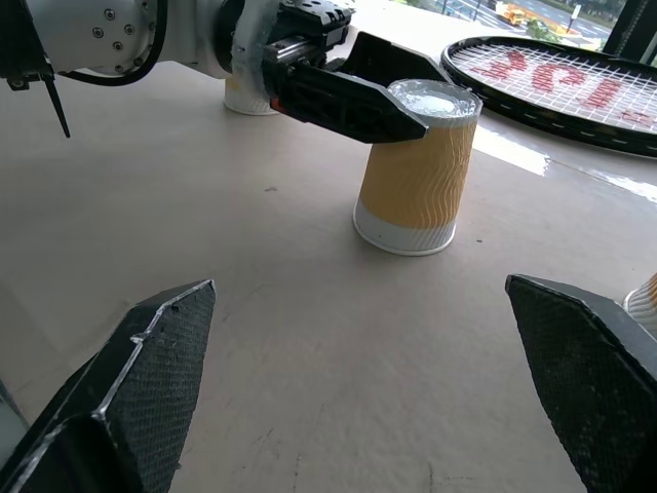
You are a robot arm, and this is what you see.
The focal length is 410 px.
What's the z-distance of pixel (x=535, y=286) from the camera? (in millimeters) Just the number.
89
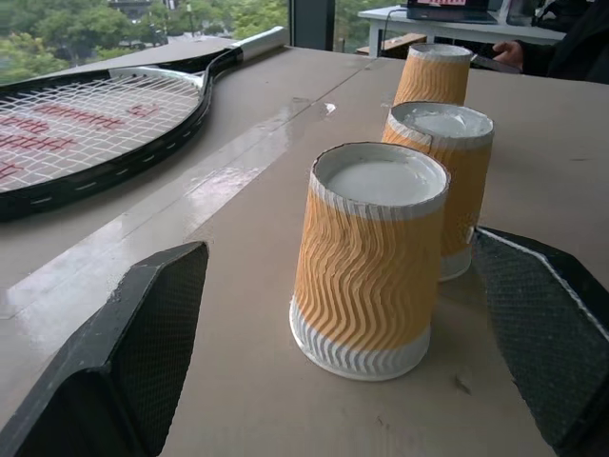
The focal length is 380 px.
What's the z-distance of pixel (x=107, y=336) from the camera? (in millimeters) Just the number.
61
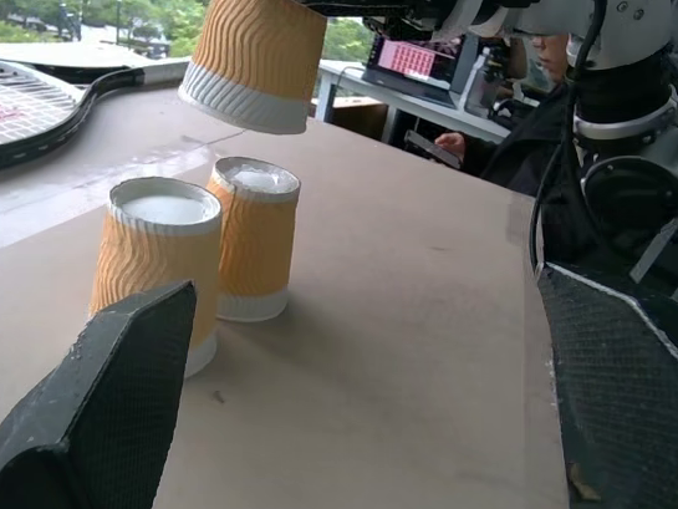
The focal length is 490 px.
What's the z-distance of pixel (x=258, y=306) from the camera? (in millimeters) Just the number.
297
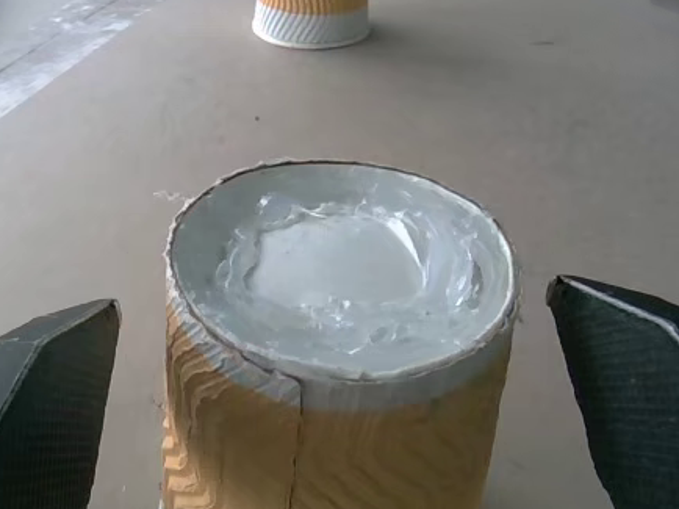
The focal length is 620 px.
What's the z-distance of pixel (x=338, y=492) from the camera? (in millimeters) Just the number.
88
